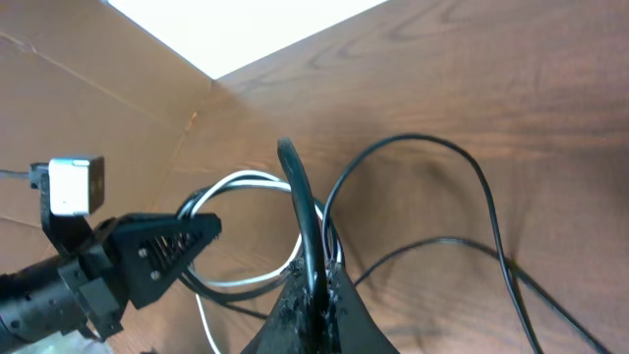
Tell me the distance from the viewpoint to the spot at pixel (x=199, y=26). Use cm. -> 85.6cm
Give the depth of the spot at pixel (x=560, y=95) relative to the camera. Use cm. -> 31.4cm
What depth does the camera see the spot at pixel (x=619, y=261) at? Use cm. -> 23.6cm
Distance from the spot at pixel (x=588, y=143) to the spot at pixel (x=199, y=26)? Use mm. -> 879mm
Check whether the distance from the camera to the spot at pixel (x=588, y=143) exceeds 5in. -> yes
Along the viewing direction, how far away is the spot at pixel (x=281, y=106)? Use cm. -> 68.1cm
